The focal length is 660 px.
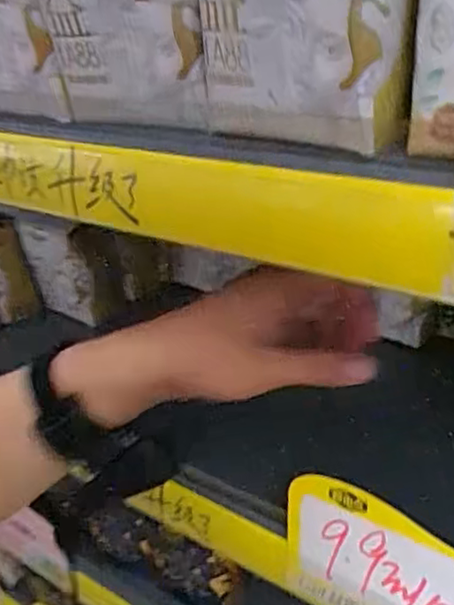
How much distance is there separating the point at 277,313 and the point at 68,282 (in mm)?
297

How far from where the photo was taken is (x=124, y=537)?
651 millimetres

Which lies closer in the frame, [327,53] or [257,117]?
[327,53]

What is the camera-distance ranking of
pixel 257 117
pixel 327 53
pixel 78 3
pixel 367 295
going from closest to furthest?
1. pixel 327 53
2. pixel 257 117
3. pixel 78 3
4. pixel 367 295

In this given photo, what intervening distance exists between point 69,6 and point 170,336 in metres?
0.17

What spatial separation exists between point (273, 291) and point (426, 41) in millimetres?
191

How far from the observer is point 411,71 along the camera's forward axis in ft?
0.83

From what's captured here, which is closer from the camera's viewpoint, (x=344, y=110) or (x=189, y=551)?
(x=344, y=110)

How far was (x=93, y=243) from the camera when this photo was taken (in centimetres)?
59.5

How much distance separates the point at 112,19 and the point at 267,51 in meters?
0.09

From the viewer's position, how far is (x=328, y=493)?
383 mm

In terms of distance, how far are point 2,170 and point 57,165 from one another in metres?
0.04

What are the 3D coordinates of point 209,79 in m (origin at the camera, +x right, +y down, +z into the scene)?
(-0.007, -0.094, 0.298)

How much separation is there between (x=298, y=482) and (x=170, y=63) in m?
0.24

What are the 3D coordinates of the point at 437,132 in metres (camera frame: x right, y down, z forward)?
(0.077, -0.061, 0.247)

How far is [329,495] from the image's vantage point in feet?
1.25

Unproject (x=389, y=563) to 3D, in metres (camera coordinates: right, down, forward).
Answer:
(0.095, 0.153, 0.369)

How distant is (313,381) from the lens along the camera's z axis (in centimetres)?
36.0

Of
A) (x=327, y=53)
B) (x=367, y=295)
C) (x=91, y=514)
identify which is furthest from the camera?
(x=91, y=514)

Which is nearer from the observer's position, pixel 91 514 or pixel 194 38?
pixel 194 38

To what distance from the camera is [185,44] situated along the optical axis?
0.30 m

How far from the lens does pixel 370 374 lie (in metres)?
0.36

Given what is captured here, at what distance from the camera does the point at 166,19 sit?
0.983ft
